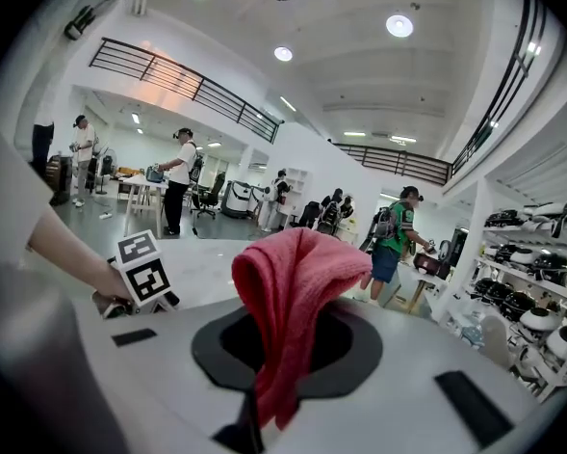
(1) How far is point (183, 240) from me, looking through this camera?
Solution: Roughly 58 centimeters.
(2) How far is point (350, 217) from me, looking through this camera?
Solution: Roughly 322 centimeters.
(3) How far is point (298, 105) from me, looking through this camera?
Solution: Roughly 506 centimeters.
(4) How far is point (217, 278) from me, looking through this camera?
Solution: Roughly 45 centimeters.
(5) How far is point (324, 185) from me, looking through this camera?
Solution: Roughly 363 centimeters.
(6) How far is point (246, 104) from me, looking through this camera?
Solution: Roughly 383 centimeters.
